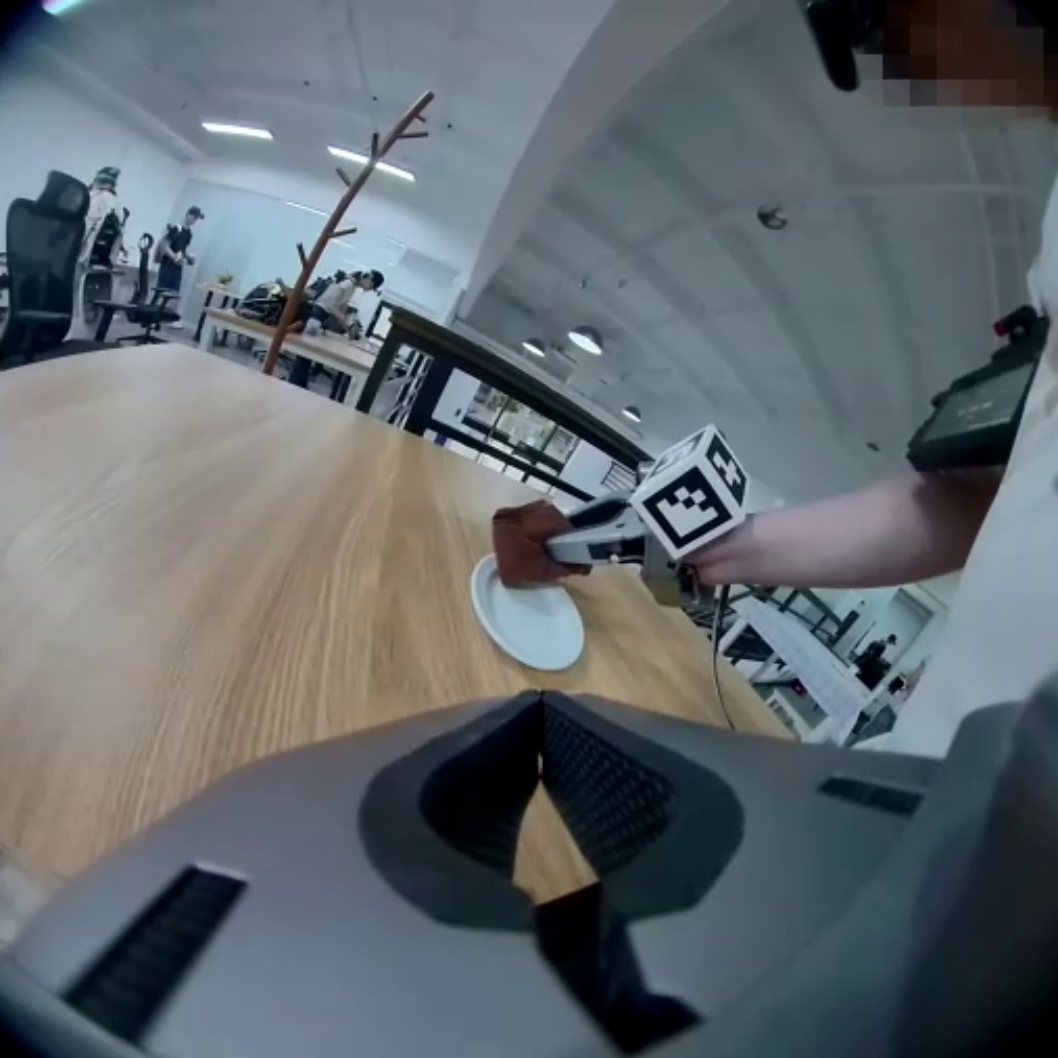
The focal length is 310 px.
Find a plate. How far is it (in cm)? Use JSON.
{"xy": [529, 620], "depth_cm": 30.6}
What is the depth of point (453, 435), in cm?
89.7
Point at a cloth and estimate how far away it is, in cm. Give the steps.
Location: (529, 549)
Edge pixels: (528, 504), (546, 583)
Apparent size = √((546 - 528)² + (583 - 504)²) = 81 px
Physical size ≈ 8.8 cm
Depth = focal length × physical size / apparent size = 310 × 8.8 / 81 = 33.7 cm
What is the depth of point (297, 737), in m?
0.115
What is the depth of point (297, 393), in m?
0.534
